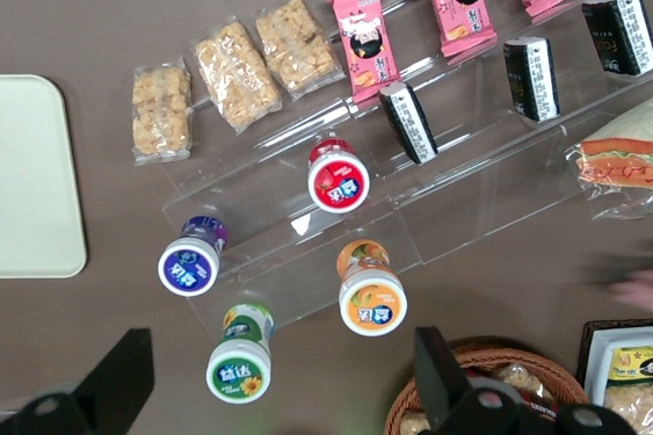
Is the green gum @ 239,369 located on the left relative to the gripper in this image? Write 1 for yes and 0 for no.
1
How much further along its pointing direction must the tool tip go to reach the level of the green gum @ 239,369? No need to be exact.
21 cm
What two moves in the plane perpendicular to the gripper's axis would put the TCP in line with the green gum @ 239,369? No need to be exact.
left: 6 cm, then down: 14 cm
